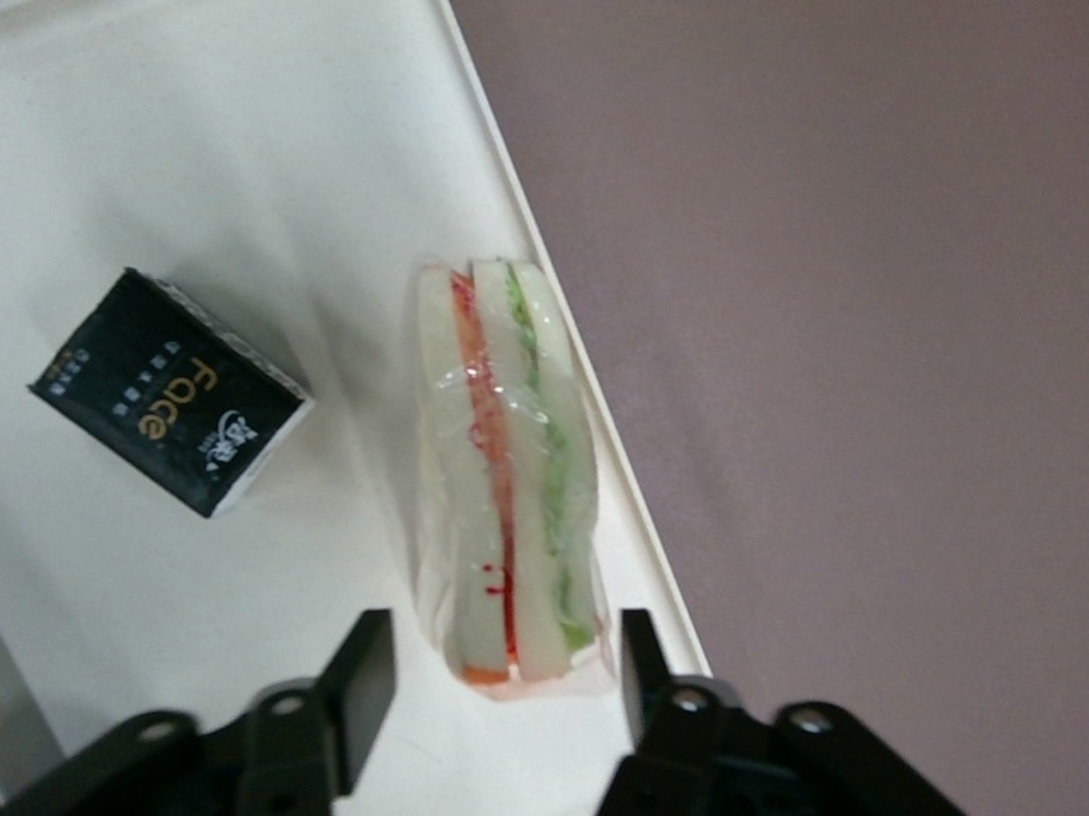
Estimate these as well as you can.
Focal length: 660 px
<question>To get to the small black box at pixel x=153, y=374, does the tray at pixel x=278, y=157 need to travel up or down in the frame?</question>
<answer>down</answer>
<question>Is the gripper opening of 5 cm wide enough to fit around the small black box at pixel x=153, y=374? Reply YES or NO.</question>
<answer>NO</answer>
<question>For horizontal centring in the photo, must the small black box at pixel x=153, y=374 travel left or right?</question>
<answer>right</answer>
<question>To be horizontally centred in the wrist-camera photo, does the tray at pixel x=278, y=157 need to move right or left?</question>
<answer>right</answer>
